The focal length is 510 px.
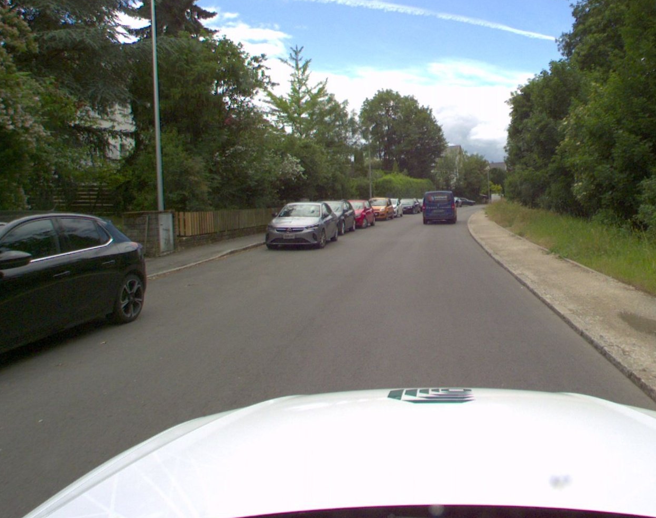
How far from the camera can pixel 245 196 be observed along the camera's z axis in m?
21.3

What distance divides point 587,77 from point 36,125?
63.7 feet

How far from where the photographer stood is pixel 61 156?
10559 millimetres

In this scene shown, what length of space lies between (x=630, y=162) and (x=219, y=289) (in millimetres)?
12573

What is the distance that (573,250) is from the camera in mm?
10914

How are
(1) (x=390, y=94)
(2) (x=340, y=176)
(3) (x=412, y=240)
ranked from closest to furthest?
(3) (x=412, y=240)
(2) (x=340, y=176)
(1) (x=390, y=94)

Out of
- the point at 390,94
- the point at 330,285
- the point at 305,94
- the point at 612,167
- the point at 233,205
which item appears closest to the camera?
the point at 330,285

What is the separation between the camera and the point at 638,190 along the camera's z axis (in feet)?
44.2

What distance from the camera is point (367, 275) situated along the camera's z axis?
408 inches

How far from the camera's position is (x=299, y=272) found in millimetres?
11153

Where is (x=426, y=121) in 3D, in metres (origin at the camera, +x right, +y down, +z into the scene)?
(14.22, -19.46, 70.70)

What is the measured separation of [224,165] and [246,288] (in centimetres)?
1140

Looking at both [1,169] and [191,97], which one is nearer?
[1,169]

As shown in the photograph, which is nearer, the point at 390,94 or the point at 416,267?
the point at 416,267

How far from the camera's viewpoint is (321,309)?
23.8 feet

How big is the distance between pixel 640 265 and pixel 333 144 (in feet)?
103

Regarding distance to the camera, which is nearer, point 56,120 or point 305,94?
point 56,120

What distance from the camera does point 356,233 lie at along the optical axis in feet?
74.4

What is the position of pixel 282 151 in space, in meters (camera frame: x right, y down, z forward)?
(-2.34, -5.81, 28.24)

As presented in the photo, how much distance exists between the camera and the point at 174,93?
60.0ft

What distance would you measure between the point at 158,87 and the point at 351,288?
13278mm

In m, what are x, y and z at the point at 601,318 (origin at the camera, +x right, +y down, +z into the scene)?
(3.23, 0.72, 5.69)

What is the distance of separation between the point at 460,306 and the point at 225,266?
7.06 metres
